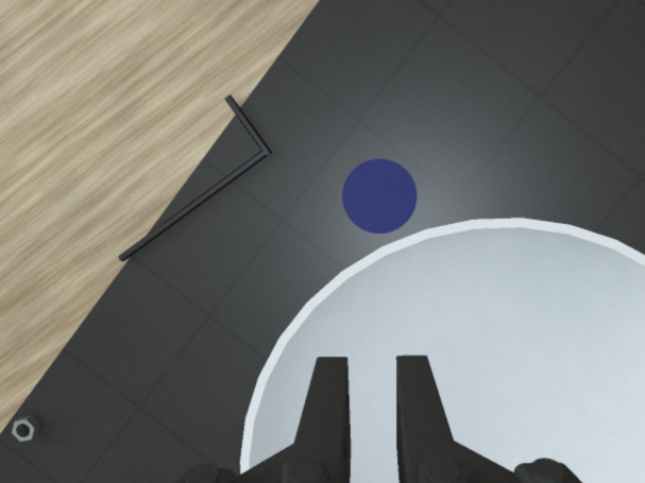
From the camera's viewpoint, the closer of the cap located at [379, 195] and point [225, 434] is the cap located at [379, 195].
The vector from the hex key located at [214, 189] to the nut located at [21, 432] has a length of 14.6 centimeters.
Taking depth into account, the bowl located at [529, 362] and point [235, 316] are 13.2 centimeters apart.
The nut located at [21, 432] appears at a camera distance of 30.6 centimeters.
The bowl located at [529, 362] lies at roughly 27.4 centimeters from the camera.
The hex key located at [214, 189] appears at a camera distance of 28.3 centimeters.
